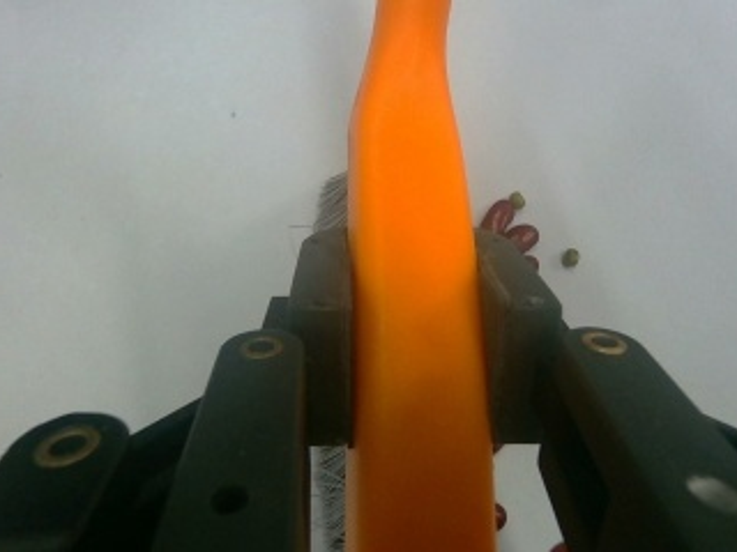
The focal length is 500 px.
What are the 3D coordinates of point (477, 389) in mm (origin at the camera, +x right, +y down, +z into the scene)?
(17, 18, 79)

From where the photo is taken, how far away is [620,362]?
0.068 metres

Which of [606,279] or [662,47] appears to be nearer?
[606,279]

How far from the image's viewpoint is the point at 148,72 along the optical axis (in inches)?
7.38

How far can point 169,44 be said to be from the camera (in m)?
0.191

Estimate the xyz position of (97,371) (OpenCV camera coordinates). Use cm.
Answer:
(-8.3, 2.9, 15.2)

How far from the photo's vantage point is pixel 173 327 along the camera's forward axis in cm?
15.5

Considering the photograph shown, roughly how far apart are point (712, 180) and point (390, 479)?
14.7cm

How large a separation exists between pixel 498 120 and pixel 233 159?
0.300 ft

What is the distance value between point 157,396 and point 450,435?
0.105m

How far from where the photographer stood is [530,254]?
154 mm

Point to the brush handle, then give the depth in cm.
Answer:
(413, 346), 7.9 cm

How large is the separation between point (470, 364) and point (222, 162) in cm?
12.6

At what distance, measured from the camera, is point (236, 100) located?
0.592 ft

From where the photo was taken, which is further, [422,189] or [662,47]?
[662,47]

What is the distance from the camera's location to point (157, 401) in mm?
148

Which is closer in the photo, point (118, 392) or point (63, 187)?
point (118, 392)

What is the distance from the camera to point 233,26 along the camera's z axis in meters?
0.191
